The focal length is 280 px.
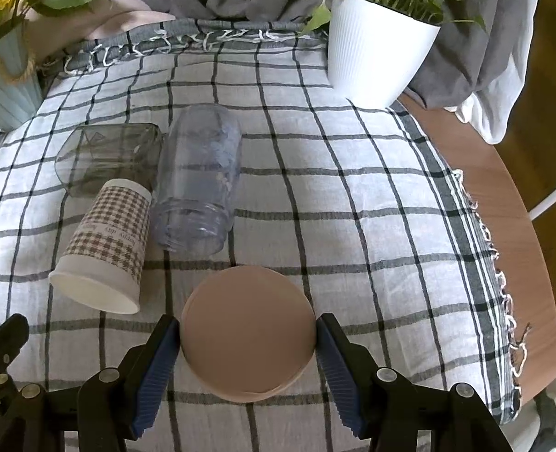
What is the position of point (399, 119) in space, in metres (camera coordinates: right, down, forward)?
(0.178, -0.153, 0.361)

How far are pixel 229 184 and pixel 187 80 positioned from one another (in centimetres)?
24.3

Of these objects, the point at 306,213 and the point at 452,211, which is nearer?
the point at 306,213

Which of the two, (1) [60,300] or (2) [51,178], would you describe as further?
(2) [51,178]

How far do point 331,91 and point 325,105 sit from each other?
0.133ft

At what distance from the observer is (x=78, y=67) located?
35.6cm

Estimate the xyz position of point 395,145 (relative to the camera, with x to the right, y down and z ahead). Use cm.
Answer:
(15.2, -10.4, 33.1)

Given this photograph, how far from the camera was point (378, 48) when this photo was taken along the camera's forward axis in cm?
27.6

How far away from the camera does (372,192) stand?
28.9 centimetres

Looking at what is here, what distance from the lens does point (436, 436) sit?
2.22 inches

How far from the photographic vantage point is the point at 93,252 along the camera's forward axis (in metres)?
0.157

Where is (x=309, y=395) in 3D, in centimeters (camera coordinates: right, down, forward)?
(2.8, 12.9, 18.9)

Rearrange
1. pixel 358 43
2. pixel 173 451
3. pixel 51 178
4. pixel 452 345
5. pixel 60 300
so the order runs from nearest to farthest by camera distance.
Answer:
pixel 173 451 < pixel 60 300 < pixel 452 345 < pixel 51 178 < pixel 358 43

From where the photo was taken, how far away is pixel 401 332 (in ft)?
0.724

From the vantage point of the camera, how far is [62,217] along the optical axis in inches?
9.09

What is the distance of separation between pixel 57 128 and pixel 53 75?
0.177 m

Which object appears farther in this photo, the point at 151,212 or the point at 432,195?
the point at 432,195

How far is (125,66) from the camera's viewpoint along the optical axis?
1.202 ft

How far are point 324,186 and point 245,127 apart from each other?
117 mm

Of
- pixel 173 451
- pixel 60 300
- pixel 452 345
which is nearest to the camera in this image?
pixel 173 451

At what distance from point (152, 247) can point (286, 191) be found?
13.7cm

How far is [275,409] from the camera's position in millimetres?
181

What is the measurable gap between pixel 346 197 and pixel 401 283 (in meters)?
0.101
